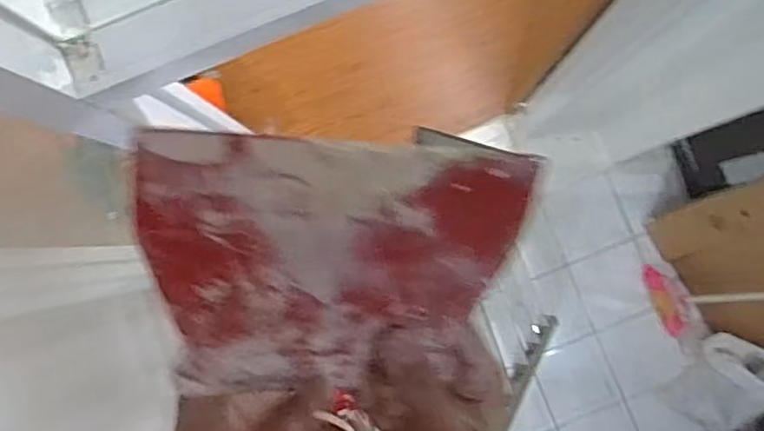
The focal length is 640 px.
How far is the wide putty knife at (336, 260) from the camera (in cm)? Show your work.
Opposite edges: (134, 192), (526, 217)
Real size parallel to the image plane ≈ 17.5 cm
Size in the image = √((526 - 134)² + (217 - 192)²) = 393 px
Depth = focal length × real size / size in the image = 640 × 17.5 / 393 = 28.5 cm
